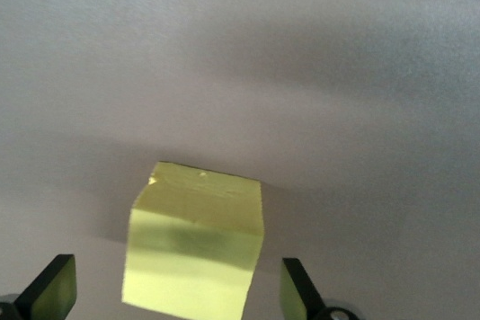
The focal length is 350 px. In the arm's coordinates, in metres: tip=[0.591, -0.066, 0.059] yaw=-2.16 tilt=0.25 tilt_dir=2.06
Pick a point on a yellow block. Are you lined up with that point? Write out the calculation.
Yellow block: at (196, 225)
Spot straight below the gripper: (180, 269)
Offset right in the picture ≈ 0.009 m
Offset up in the picture ≈ 0.025 m
Picture right, in the arm's axes = (cos(yaw), sin(yaw)) = (cos(-2.16), sin(-2.16)) = (-0.556, -0.831)
Picture up, in the arm's axes = (-sin(yaw), cos(yaw)) = (0.831, -0.556)
Move = offset right × picture right + offset up × picture up = 0.009 × (-0.556, -0.831) + 0.025 × (0.831, -0.556) = (0.016, -0.021) m
New position = tip + move = (0.591, -0.066) + (0.016, -0.021) = (0.607, -0.087) m
Distance to move = √(0.016² + (-0.021)²) = 0.026 m
Lined up (within 0.02 m)? 0.026 ≥ 0.02, so no
